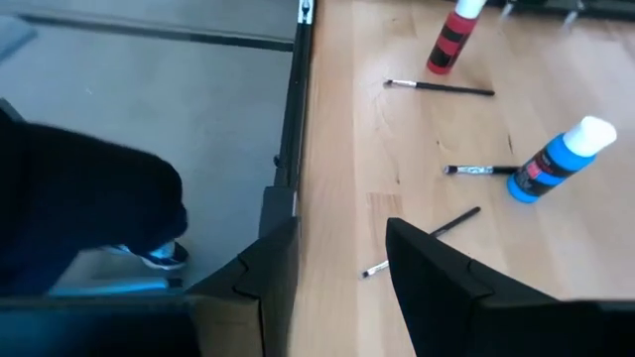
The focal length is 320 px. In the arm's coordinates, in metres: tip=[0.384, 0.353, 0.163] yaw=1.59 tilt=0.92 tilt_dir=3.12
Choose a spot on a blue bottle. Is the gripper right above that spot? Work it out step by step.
Blue bottle: pixel (568, 154)
Going straight down, the gripper lands at: (318, 316)
Gap right in the picture ≈ 0.208 m
Gap up in the picture ≈ 0.119 m
Picture right, in the arm's axes = (cos(yaw), sin(yaw)) = (cos(1.59), sin(1.59)) = (-0.019, 1.000)
Picture up, in the arm's axes = (-sin(yaw), cos(yaw)) = (-1.000, -0.019)
Move = gap right * picture right + gap up * picture up = 0.208 * (-0.019, 1.000) + 0.119 * (-1.000, -0.019) = (-0.123, 0.206) m
Goal = tip + move = (0.384, 0.353) + (-0.123, 0.206) = (0.261, 0.559) m
Distance to move = sqrt((-0.123)^2 + 0.206^2) = 0.240 m
Lined up (within 0.02 m)? 0.240 >= 0.02, so no
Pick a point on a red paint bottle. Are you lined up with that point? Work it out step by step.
Red paint bottle: pixel (461, 20)
Going straight down, the gripper lands at: (318, 316)
Gap right in the picture ≈ 0.157 m
Gap up in the picture ≈ 0.296 m
Picture right, in the arm's axes = (cos(yaw), sin(yaw)) = (cos(1.59), sin(1.59)) = (-0.019, 1.000)
Picture up, in the arm's axes = (-sin(yaw), cos(yaw)) = (-1.000, -0.019)
Move = gap right * picture right + gap up * picture up = 0.157 * (-0.019, 1.000) + 0.296 * (-1.000, -0.019) = (-0.299, 0.151) m
Goal = tip + move = (0.384, 0.353) + (-0.299, 0.151) = (0.085, 0.504) m
Distance to move = sqrt((-0.299)^2 + 0.151^2) = 0.335 m
Lined up (within 0.02 m)? 0.335 >= 0.02, so no
